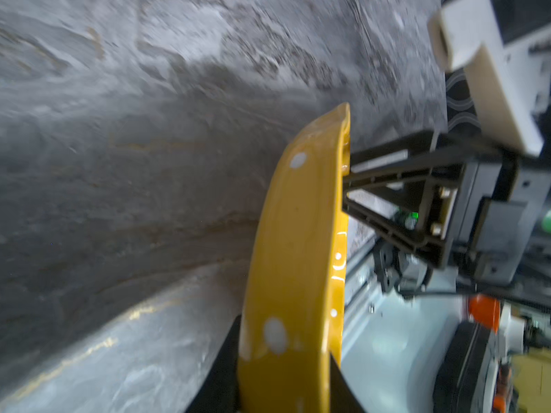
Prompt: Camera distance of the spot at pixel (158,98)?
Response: 0.129 meters

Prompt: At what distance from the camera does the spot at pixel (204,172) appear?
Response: 0.149 meters

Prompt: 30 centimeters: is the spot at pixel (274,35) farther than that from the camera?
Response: no

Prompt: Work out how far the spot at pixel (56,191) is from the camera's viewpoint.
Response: 0.106 meters

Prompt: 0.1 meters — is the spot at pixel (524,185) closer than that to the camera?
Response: no

